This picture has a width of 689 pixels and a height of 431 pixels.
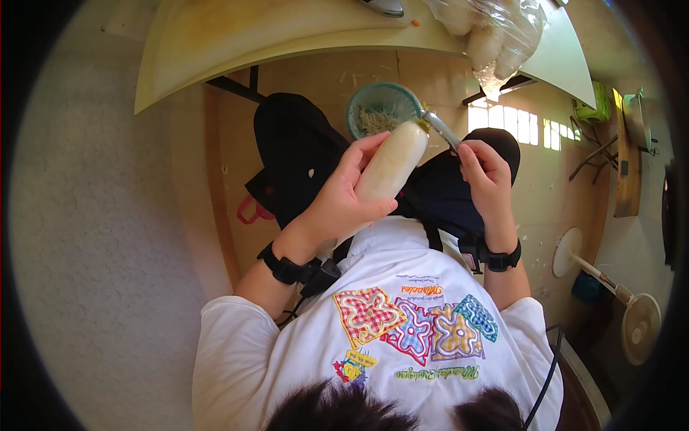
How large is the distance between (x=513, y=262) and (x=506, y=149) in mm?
360

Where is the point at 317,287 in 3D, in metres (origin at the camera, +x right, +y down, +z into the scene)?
(-0.038, 0.105, 0.310)

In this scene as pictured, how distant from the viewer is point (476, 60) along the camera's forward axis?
0.591 ft

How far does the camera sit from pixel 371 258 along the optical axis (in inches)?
12.06

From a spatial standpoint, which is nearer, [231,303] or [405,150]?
[405,150]

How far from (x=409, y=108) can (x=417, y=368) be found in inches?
30.75

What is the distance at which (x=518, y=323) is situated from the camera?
0.733 ft

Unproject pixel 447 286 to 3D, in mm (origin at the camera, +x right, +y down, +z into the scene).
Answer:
(137, 93, 256)

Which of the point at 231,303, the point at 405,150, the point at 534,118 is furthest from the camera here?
the point at 534,118

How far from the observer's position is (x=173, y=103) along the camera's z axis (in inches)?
24.74

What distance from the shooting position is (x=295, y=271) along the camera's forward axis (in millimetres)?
287

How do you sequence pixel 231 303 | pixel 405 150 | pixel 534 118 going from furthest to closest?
pixel 534 118 > pixel 231 303 > pixel 405 150

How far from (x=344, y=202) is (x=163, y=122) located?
2.886 ft

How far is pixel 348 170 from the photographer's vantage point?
24.3 cm

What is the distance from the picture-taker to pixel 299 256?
0.277 metres

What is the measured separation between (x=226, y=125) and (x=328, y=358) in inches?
49.50

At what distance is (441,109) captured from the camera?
3.049 feet

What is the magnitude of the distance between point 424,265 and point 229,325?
0.271m

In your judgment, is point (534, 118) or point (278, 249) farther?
point (534, 118)

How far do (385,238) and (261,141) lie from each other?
34.6 centimetres

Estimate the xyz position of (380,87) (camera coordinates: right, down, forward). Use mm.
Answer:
(127, -449, 669)

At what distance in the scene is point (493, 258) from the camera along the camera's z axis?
27.0 centimetres

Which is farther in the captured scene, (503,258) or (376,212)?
(503,258)
